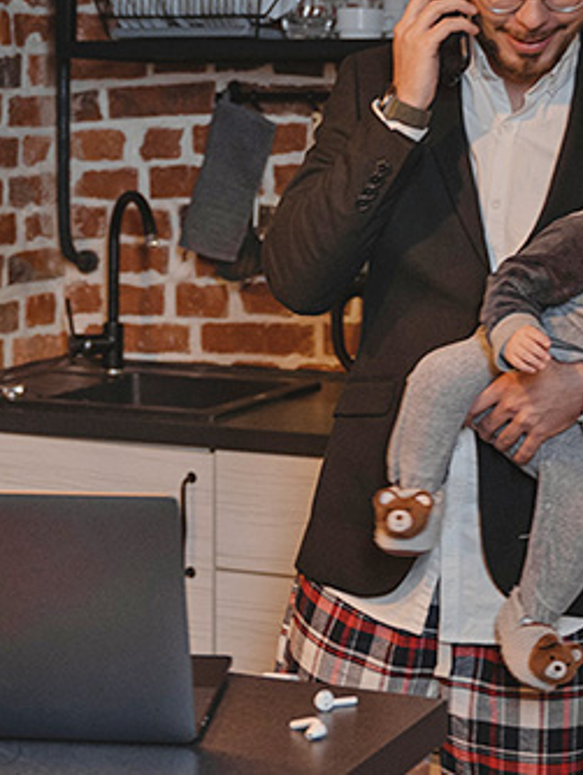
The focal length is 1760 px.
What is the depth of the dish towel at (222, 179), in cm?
366.8
